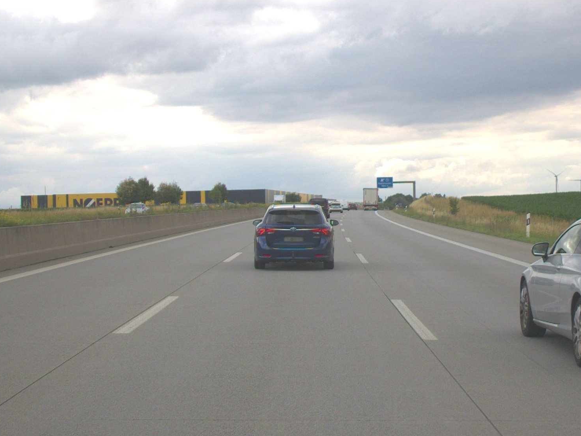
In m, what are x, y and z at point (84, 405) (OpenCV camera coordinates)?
(-1.54, 1.39, 10.09)

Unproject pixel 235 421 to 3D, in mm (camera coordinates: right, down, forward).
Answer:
(-378, 1390, 9268)

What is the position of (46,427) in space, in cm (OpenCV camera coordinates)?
(-162, 138, 901)

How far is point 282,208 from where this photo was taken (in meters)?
28.3

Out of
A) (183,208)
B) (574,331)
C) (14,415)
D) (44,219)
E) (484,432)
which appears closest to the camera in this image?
(484,432)

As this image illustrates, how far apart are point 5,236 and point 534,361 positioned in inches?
704

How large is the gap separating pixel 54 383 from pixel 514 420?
3.95 m

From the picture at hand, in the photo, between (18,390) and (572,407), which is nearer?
(572,407)

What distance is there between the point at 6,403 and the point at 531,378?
14.6 feet

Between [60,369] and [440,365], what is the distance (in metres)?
3.49

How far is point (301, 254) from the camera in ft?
90.2

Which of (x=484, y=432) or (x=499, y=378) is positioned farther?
(x=499, y=378)

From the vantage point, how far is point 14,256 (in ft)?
95.4

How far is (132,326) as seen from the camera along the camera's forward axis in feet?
52.9

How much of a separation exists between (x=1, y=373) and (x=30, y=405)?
186 centimetres

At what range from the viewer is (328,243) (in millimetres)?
27650

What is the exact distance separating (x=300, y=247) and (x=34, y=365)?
51.0 ft

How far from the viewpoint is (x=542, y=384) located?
11246 mm

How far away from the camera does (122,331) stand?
1549 centimetres

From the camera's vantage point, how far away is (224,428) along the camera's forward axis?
9.00 m

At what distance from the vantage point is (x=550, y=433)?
8.89 meters

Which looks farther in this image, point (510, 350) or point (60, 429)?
point (510, 350)

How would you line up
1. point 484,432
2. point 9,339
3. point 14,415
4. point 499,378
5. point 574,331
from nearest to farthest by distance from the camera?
1. point 484,432
2. point 14,415
3. point 499,378
4. point 574,331
5. point 9,339
